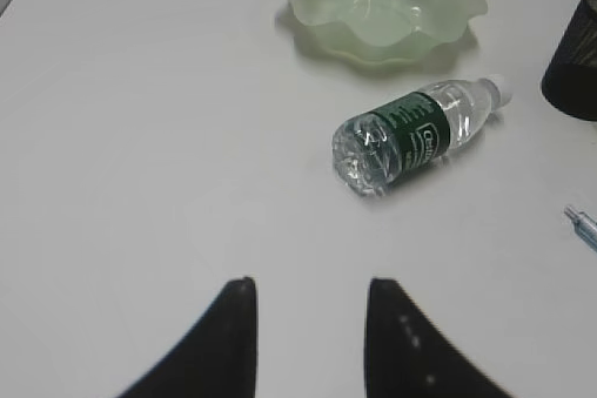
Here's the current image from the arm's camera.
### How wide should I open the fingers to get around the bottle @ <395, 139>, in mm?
55 mm

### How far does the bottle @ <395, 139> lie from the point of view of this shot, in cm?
43.9 cm

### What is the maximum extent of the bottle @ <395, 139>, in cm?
17.1 cm

